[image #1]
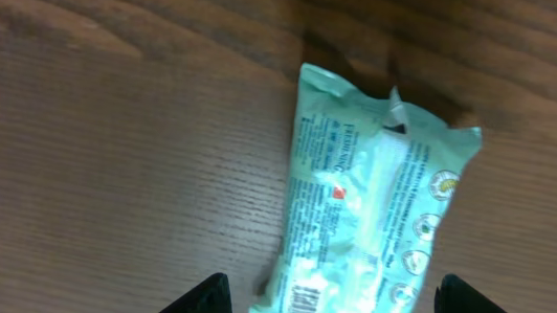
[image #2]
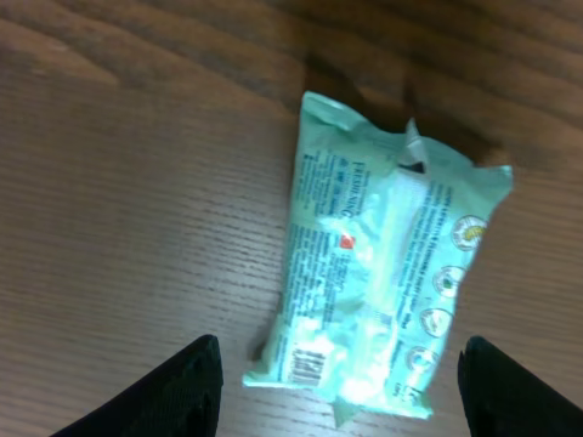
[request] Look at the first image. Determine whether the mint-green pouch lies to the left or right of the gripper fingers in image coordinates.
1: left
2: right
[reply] 2
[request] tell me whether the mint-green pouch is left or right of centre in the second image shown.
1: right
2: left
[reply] 1
